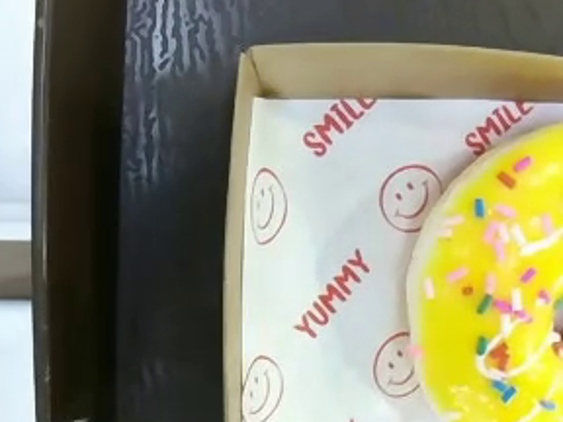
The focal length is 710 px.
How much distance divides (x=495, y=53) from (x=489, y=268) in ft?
0.149

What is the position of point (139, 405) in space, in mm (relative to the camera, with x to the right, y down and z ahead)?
(-35, 48, 170)

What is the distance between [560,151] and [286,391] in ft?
0.268

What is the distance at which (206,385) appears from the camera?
0.569 ft

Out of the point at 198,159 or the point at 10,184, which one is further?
the point at 10,184

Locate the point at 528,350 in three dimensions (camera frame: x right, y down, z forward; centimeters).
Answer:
(5.6, 3.0, 15.1)

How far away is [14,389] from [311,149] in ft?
0.979

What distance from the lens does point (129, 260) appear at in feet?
0.540

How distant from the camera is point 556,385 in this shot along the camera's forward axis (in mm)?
157

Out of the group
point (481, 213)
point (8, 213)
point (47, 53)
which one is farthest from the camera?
point (8, 213)

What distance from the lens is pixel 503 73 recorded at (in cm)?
15.2

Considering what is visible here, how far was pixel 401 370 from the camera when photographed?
16.7 cm

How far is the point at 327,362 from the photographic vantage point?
0.161m

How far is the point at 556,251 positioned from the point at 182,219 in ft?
0.281

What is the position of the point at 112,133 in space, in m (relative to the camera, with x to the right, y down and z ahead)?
(-0.037, -0.018, 0.155)

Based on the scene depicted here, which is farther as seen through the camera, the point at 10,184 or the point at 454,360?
the point at 10,184

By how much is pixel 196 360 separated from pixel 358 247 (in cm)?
5.0

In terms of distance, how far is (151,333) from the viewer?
168mm

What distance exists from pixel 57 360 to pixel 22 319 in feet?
0.789

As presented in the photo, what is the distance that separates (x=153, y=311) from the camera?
0.168 m

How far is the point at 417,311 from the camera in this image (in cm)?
15.4

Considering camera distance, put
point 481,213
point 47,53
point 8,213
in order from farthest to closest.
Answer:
1. point 8,213
2. point 481,213
3. point 47,53

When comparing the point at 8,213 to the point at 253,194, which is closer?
the point at 253,194
